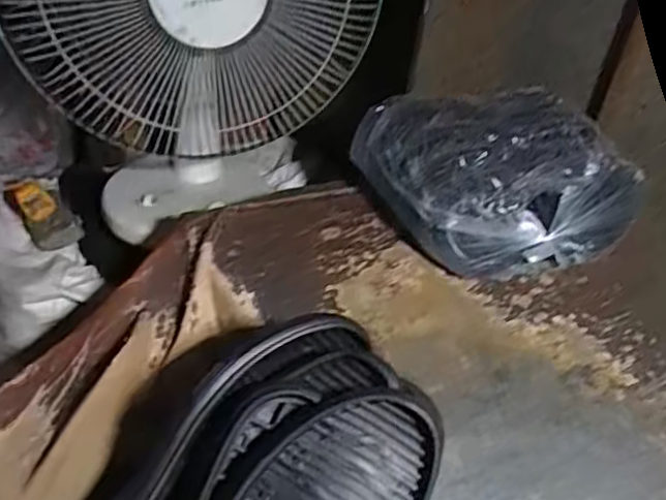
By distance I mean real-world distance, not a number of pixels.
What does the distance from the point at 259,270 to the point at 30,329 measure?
0.341m

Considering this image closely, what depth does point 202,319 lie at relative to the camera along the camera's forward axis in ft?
1.979

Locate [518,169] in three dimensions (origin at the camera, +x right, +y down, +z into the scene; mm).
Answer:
(203, -88, 725)

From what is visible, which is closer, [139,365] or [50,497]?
[50,497]

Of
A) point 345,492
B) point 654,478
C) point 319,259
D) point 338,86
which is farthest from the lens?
point 338,86

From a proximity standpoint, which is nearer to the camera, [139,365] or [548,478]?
[548,478]

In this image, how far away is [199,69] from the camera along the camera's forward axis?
0.712 metres

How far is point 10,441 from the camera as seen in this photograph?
528 mm

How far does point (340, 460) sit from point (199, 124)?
0.474 metres

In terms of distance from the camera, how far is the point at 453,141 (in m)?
0.732

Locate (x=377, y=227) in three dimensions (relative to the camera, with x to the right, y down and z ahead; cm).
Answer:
(5.1, -2.5, 74.6)

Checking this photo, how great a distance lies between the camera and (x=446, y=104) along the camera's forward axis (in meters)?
0.762

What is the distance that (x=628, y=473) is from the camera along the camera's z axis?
0.512 meters

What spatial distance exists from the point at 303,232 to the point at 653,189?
17.31 inches

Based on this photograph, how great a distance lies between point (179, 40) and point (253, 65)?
0.317ft

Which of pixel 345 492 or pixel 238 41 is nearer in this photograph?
pixel 345 492

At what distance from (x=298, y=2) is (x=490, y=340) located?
0.404 m

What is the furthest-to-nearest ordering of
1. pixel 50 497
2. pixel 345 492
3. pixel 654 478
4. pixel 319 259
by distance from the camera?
pixel 319 259, pixel 654 478, pixel 50 497, pixel 345 492

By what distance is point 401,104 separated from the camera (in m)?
0.754

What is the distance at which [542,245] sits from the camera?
68.5 centimetres

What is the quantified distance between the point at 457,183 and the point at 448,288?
113mm

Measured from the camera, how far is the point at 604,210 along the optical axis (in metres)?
0.732

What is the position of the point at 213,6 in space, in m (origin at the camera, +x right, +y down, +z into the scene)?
(-0.120, -0.244, 0.665)
